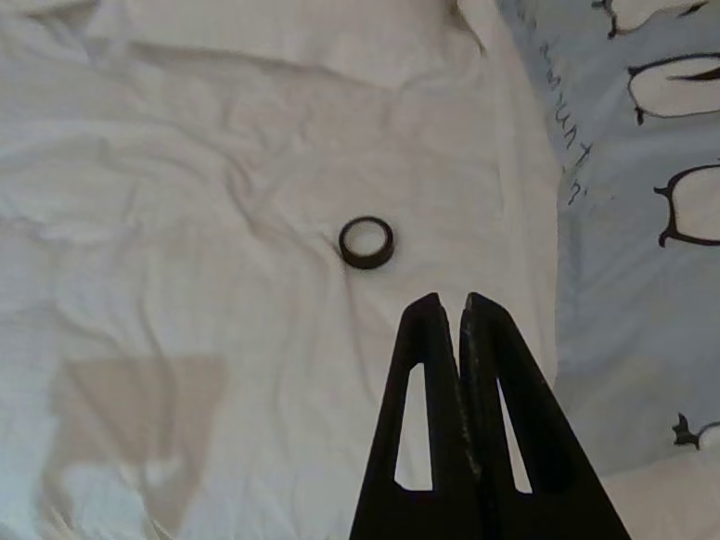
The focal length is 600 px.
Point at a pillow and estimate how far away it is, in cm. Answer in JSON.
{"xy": [373, 40], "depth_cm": 73.5}
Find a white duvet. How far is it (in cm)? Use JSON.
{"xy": [105, 327], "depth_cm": 54.8}
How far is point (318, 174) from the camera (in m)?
0.663
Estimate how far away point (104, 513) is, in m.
0.483
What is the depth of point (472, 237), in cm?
61.4
